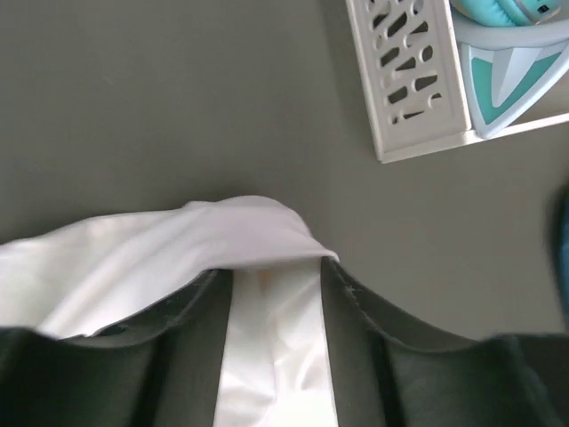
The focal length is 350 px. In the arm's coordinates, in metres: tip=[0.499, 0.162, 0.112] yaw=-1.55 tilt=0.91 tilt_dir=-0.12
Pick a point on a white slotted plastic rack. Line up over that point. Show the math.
White slotted plastic rack: at (405, 44)
Where the gripper would land: (275, 263)
Offset right in the image ≈ 0.078 m
Offset up in the image ≈ 0.118 m
Image right, in the arm's axes = (cos(yaw), sin(yaw)) = (cos(-1.55), sin(-1.55)) = (0.021, -1.000)
Image up, in the arm's axes = (-sin(yaw), cos(yaw)) = (1.000, 0.021)
Move = offset right × image right + offset up × image up = 0.078 × (0.021, -1.000) + 0.118 × (1.000, 0.021) = (0.120, -0.076) m
New position = tip + move = (0.499, 0.162) + (0.120, -0.076) = (0.619, 0.086) m
Distance to move = √(0.120² + (-0.076)²) = 0.142 m
Lined up already (within 0.02 m)? 0.142 ≥ 0.02, so no
